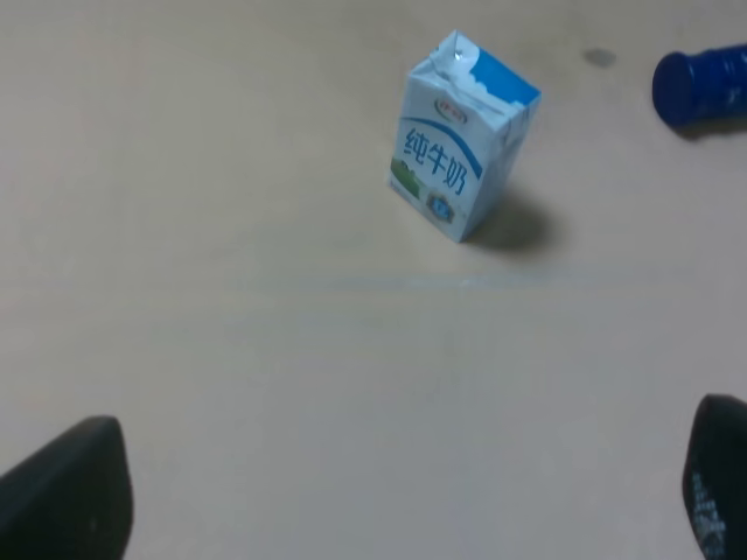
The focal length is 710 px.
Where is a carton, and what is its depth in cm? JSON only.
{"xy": [463, 140], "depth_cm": 38.5}
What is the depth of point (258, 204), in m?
0.456
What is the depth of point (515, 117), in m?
0.366
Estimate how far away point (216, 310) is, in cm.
42.0
